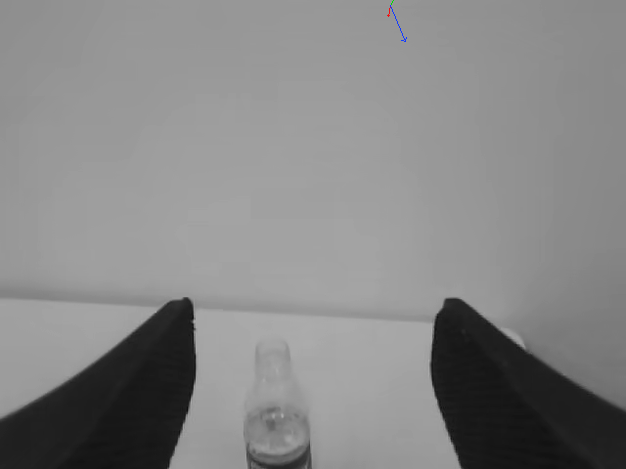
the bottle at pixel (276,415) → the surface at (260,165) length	34.7 centimetres
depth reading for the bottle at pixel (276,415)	40.7 centimetres
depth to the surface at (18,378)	61.1 centimetres
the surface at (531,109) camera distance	58.9 centimetres
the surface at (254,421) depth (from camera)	41.5 centimetres
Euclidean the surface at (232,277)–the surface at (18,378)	30.3 centimetres
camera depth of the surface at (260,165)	65.6 centimetres
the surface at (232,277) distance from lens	75.0 centimetres
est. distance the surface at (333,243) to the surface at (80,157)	37.4 centimetres
